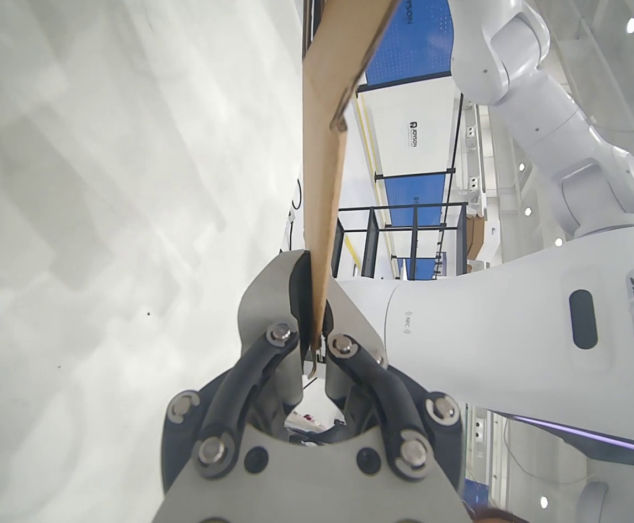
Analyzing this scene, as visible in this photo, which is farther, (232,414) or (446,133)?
(446,133)

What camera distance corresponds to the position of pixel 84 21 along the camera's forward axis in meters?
0.161

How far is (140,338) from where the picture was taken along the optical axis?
21.1 cm

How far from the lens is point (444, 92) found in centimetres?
287.7

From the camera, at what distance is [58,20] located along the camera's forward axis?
14.6cm

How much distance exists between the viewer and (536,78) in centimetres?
37.1

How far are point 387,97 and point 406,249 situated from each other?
2350 mm

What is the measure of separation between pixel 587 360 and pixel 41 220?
1.627ft

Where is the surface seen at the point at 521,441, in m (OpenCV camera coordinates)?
(3.164, 2.766, 3.736)

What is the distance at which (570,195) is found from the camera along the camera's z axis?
1.356 ft

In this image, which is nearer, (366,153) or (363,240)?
(363,240)

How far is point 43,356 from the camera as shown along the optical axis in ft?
0.479

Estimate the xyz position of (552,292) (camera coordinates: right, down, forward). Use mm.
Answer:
(298, 39, 320)

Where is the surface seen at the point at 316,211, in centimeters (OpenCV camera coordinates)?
(0.0, -1.7, 8.9)

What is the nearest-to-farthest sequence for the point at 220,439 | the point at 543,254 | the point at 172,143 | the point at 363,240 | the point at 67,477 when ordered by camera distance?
the point at 220,439, the point at 67,477, the point at 172,143, the point at 543,254, the point at 363,240

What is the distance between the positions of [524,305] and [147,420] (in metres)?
0.448

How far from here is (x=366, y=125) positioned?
134.56 inches

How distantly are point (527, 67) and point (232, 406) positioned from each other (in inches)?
21.15

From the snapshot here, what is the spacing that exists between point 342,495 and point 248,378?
3.8cm

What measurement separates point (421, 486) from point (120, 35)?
12.00 inches

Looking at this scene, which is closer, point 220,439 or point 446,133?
point 220,439

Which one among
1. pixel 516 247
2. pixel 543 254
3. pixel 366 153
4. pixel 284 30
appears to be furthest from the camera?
pixel 516 247

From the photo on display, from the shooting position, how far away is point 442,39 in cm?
241.2
